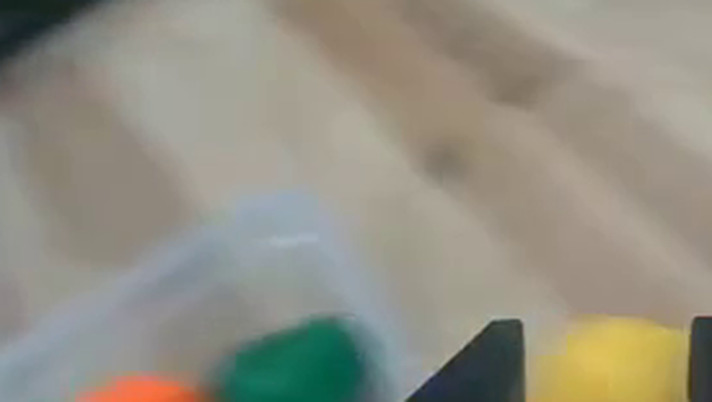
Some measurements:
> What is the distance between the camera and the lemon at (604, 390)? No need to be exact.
230mm
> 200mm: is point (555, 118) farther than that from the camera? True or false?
true
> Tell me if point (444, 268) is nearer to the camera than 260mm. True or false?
false
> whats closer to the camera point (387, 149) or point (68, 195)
point (387, 149)
